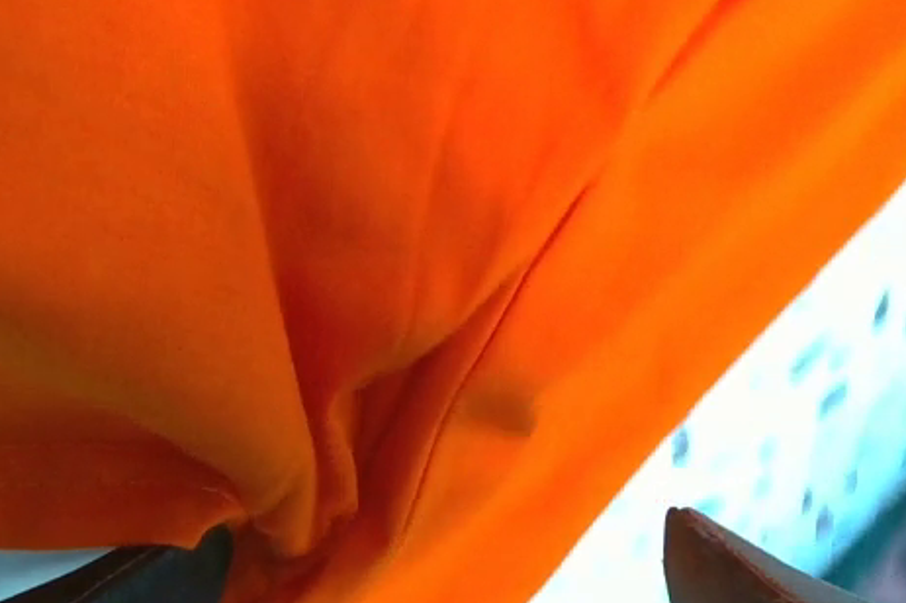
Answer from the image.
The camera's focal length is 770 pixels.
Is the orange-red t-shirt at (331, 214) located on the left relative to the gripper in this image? Yes
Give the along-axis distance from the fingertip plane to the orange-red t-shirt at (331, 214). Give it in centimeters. About 1.7cm
